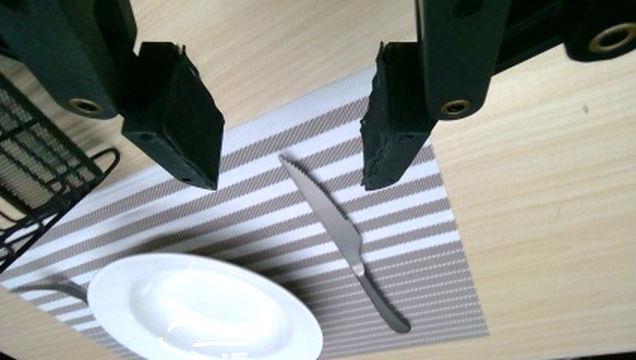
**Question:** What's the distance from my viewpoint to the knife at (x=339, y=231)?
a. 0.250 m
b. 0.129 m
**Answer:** a

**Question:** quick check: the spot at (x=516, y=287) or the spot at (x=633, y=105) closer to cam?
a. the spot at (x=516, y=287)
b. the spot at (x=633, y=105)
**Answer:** b

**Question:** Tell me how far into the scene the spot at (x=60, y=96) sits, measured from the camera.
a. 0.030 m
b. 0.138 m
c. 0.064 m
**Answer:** c

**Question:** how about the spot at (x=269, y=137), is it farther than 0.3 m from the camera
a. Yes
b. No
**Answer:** b

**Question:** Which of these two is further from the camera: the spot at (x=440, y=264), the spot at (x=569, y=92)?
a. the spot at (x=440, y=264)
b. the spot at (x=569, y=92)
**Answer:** a

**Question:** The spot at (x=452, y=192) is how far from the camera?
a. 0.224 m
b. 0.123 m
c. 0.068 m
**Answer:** a

